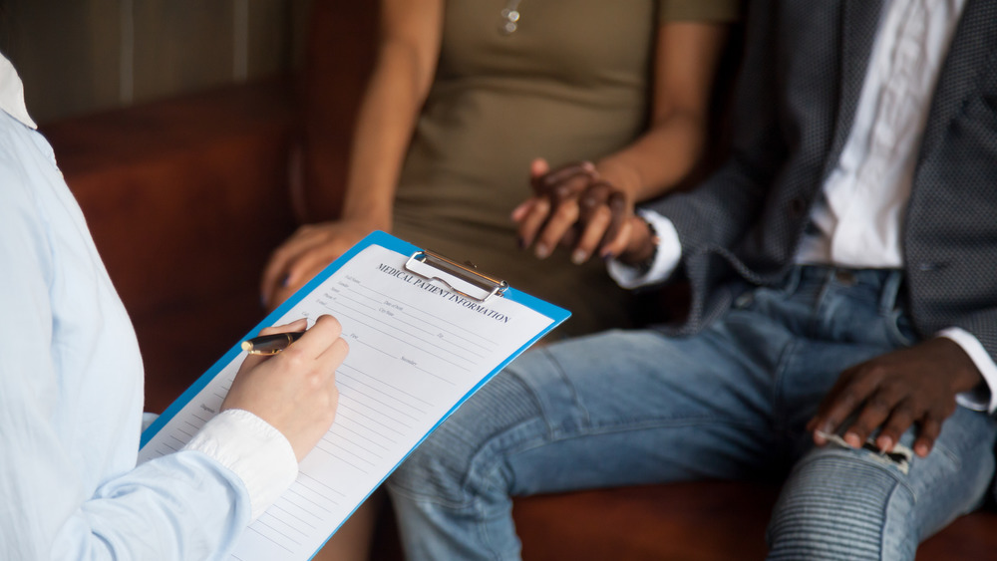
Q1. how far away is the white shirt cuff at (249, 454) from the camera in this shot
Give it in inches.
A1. 50

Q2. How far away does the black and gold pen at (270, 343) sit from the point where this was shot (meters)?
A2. 1.32

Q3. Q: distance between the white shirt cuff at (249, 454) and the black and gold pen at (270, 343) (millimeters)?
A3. 119

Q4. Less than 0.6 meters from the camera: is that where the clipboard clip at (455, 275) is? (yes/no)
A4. No

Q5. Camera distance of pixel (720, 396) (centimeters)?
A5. 178

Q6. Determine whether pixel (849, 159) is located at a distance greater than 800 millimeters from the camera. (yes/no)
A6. Yes

